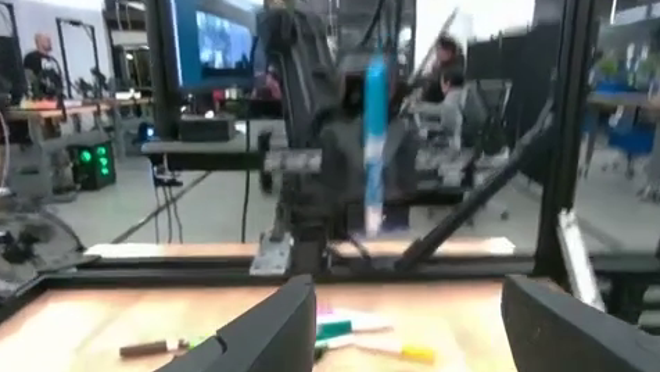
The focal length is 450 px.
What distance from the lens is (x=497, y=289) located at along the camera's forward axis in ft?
2.032

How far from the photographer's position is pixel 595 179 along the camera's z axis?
15.943 ft

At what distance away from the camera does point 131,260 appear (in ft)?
2.286

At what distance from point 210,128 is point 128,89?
5099 mm

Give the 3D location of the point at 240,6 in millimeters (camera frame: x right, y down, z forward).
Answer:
(-246, -500, 1302)

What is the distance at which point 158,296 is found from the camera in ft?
2.021

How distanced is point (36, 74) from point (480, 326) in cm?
570.1

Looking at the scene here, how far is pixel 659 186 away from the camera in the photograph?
4016mm

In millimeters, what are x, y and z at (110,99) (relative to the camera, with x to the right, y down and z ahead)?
(-2543, -1000, 5473)

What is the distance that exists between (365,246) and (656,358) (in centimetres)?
69.8

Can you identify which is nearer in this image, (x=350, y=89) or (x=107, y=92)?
(x=350, y=89)

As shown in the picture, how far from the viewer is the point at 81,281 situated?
642 mm

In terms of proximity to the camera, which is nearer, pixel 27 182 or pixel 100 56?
pixel 27 182

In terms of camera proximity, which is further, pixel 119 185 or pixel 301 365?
pixel 119 185

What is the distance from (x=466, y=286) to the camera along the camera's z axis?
631mm

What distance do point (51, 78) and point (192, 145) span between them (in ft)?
16.367

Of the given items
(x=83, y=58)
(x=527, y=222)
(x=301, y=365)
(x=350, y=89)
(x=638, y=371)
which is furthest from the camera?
(x=83, y=58)

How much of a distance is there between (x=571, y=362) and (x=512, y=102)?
3900 millimetres

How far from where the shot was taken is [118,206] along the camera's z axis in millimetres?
4111

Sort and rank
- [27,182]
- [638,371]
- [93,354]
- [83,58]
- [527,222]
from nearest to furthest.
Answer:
1. [638,371]
2. [93,354]
3. [527,222]
4. [27,182]
5. [83,58]

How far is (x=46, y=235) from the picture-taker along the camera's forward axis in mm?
2338

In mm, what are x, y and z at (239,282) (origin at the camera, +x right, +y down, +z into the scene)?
(-127, 137, 641)

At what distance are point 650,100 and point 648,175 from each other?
733 millimetres
